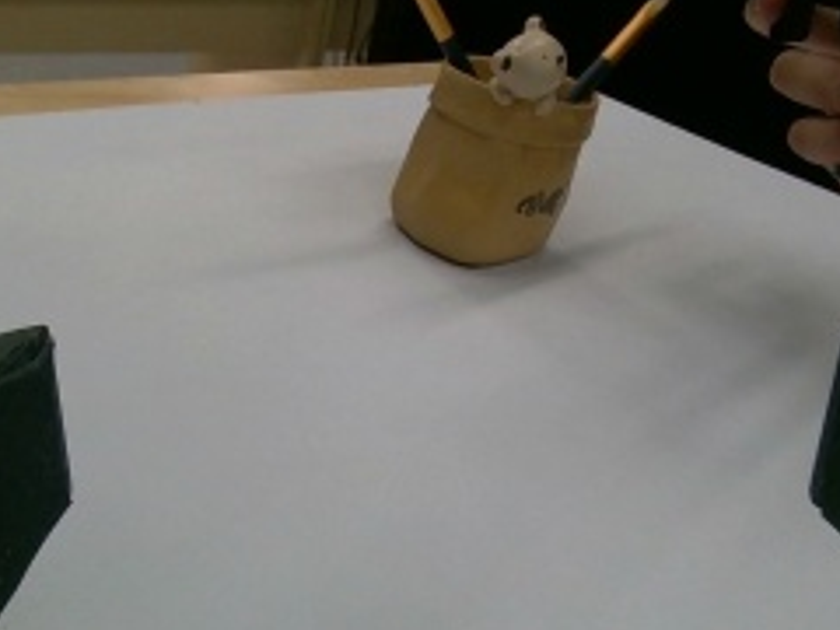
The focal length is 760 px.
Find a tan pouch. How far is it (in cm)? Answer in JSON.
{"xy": [481, 187], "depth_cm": 32.6}
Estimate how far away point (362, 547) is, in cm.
19.9
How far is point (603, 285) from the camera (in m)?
0.362
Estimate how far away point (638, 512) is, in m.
0.233
